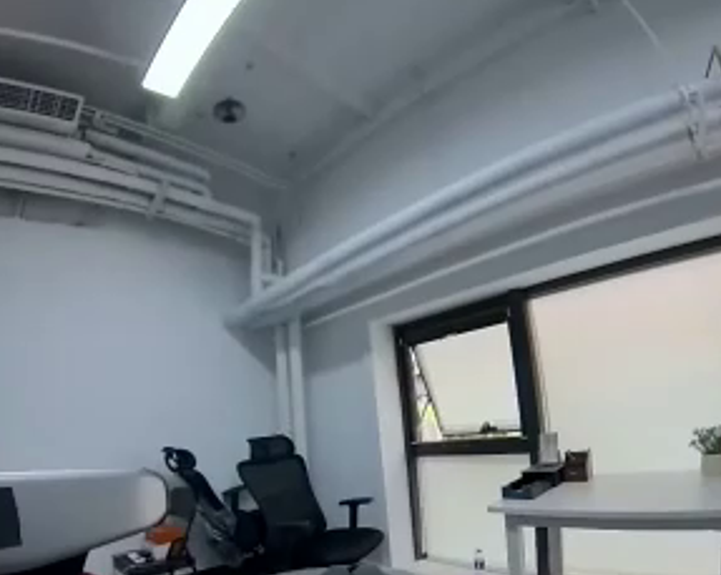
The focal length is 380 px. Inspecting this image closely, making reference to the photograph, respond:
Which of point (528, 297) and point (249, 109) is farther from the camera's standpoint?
point (249, 109)

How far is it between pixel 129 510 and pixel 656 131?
5.425ft

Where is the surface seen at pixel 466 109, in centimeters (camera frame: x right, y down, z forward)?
(59.9, -105.0, 217.4)

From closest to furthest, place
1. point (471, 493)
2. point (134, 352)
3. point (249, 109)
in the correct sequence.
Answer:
point (471, 493), point (134, 352), point (249, 109)

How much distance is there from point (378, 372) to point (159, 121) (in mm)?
2230

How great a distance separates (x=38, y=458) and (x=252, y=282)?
5.947 ft

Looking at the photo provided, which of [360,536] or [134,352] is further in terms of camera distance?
[134,352]

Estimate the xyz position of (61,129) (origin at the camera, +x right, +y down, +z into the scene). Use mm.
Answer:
(-1691, -1006, 1883)

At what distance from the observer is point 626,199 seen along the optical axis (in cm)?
158.2

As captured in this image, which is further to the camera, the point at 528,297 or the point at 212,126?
the point at 212,126

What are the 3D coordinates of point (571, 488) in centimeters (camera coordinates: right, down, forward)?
(83.3, 73.9, 121.9)

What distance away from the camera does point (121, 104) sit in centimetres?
236.1

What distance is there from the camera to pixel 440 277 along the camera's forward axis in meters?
2.223

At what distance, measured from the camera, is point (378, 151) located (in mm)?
2624

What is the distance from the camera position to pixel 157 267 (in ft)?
8.719

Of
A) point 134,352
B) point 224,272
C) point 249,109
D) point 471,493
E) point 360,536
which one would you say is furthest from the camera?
point 224,272

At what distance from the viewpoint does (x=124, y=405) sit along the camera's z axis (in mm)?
2150

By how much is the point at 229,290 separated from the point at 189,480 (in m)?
1.557

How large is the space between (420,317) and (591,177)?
4.584ft

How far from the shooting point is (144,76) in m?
1.662

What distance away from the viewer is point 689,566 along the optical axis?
118.7 centimetres

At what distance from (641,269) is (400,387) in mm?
1628

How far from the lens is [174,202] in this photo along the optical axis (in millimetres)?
2525
